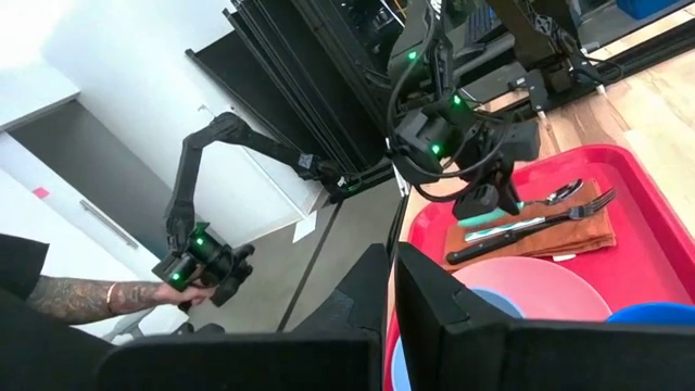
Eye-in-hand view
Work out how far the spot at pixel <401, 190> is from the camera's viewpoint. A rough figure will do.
~0.8 m
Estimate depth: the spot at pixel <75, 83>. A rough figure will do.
~3.0 m
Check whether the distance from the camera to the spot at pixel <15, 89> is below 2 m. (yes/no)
no
